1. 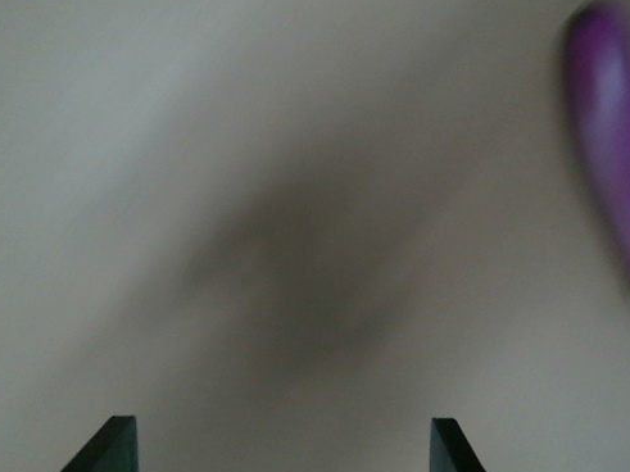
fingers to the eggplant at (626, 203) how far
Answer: 24.9 centimetres
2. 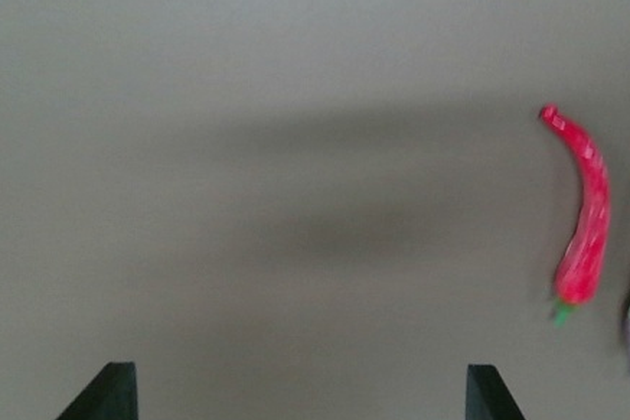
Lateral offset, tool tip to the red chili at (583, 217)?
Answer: Right: 19.9 centimetres
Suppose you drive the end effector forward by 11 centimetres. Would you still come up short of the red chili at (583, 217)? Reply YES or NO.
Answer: YES
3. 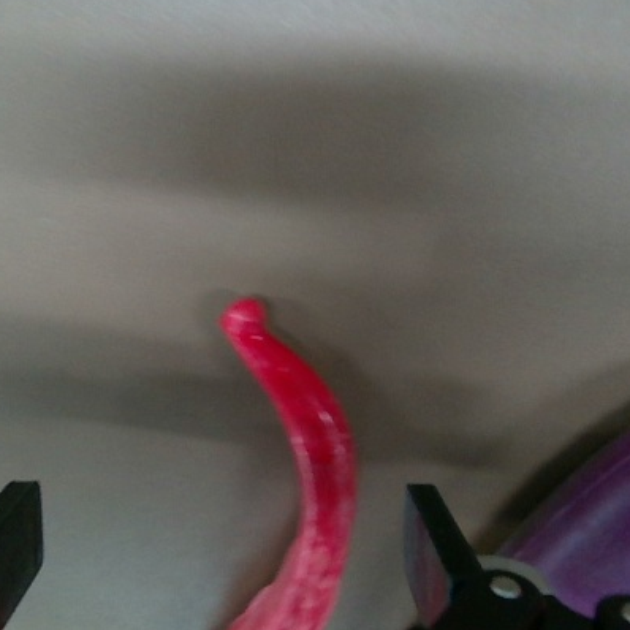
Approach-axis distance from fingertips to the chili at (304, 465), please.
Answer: 1.5 centimetres
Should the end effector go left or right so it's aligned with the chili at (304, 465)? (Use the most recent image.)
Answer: Right
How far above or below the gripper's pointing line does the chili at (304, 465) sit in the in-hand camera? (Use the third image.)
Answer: Up: 0.2 centimetres
